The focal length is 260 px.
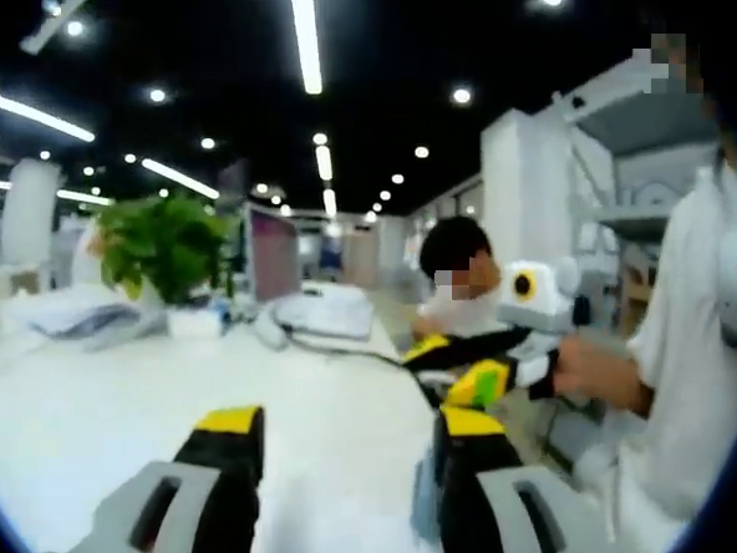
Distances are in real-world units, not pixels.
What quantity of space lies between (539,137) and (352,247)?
16.662ft

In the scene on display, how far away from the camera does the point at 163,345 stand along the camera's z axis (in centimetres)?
33.0

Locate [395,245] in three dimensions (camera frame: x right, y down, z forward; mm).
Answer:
(657, -750, 6515)

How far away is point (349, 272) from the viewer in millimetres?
6598

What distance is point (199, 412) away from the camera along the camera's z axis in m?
0.195

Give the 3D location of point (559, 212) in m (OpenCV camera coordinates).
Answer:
(1.749, -0.604, 1.927)

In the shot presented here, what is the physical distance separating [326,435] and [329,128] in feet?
13.052

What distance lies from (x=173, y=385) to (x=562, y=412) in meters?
2.029

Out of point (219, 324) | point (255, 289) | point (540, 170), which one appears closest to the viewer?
point (219, 324)

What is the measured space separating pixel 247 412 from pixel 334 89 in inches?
128.93

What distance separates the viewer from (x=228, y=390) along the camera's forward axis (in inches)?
9.96

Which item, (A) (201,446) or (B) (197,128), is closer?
(A) (201,446)

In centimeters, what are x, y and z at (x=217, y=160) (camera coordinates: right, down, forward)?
(-275.7, -219.1, 401.1)

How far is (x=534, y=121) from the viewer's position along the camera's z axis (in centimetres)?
201.1

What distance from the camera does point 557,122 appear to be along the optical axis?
1.753 m

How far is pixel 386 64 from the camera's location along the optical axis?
6.656ft

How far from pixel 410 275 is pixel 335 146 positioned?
3.495 metres

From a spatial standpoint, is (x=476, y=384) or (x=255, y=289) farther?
(x=255, y=289)

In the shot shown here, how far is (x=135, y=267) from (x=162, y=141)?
14.699ft

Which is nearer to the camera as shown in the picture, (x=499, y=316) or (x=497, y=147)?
(x=499, y=316)

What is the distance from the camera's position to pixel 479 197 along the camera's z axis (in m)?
4.112

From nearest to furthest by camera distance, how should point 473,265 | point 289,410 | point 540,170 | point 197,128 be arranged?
1. point 289,410
2. point 473,265
3. point 540,170
4. point 197,128

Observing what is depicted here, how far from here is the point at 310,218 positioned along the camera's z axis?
6.327 meters
